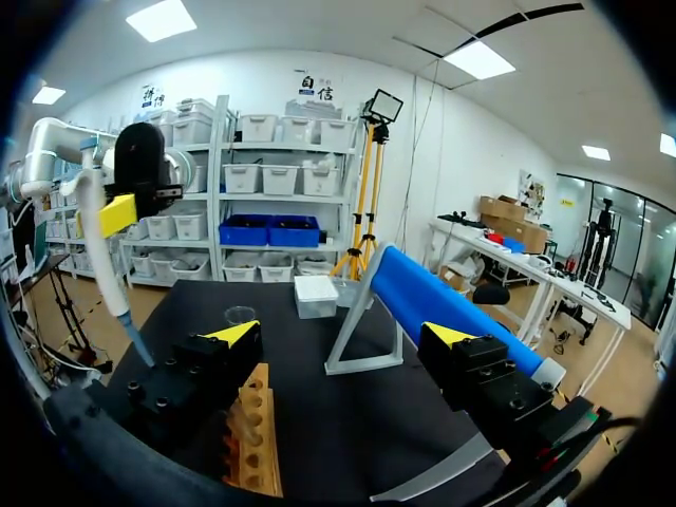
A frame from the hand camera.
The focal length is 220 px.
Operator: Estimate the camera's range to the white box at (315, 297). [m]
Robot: 0.55
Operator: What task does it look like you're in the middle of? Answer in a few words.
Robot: Handling a wooden rack with holes
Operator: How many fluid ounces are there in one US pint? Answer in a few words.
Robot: 16 US fluid ounces
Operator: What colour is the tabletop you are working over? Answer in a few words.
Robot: Black or very dark
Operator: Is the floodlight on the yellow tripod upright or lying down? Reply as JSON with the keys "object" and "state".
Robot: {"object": "floodlight on yellow tripod", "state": "upright"}
